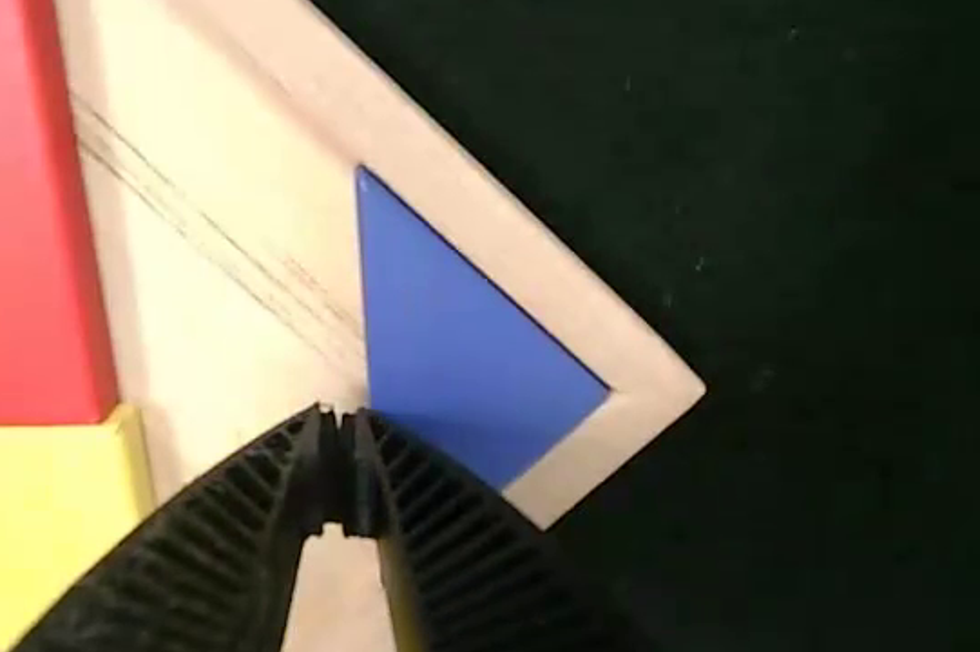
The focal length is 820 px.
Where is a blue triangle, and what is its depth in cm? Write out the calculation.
Location: (466, 372)
Edges: (372, 405), (486, 278)
Size in pixels = sqrt((486 - 372)^2 + (405 - 278)^2) = 171 px
Real size ≈ 2.8 cm
Depth = focal length * real size / size in pixels = 820 * 2.8 / 171 = 13.4 cm
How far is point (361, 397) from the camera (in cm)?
13.4
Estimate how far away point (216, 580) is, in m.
0.094
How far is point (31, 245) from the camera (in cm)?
12.0
